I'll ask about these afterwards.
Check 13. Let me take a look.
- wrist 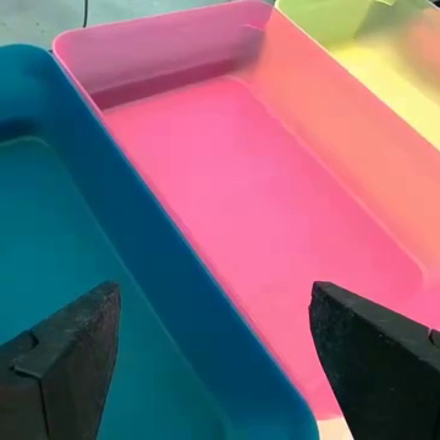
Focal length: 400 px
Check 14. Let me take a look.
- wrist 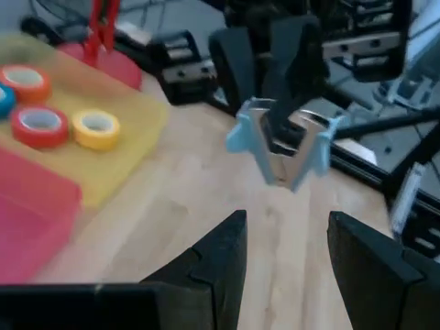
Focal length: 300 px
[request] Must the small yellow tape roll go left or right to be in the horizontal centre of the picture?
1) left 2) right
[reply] 2
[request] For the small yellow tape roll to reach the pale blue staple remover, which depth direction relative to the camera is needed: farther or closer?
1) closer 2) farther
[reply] 1
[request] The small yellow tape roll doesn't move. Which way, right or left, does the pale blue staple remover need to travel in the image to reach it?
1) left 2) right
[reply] 1
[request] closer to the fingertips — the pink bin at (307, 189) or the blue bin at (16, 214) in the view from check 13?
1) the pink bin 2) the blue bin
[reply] 2
